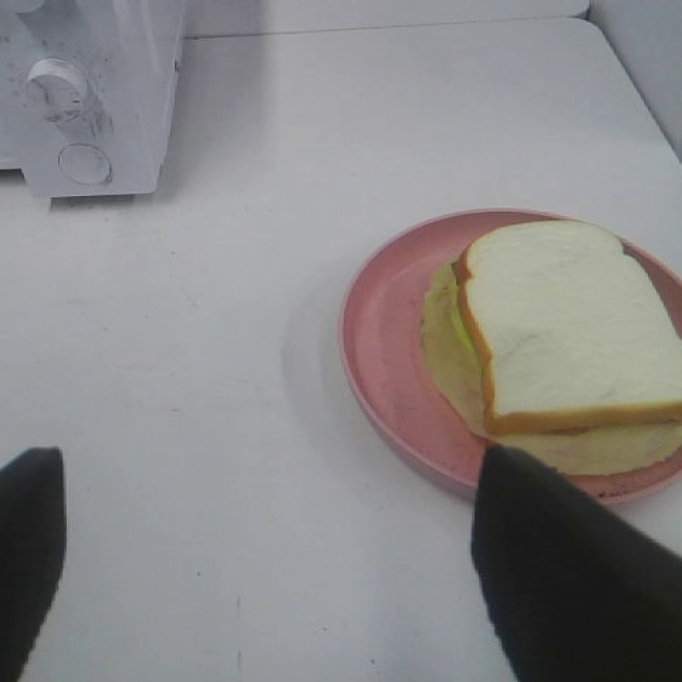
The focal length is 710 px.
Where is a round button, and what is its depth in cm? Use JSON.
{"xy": [83, 162], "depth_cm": 49.7}
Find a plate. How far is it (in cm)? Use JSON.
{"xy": [395, 391], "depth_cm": 41.1}
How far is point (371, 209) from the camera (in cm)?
52.4
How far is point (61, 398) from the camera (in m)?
0.430
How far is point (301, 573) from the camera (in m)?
0.355
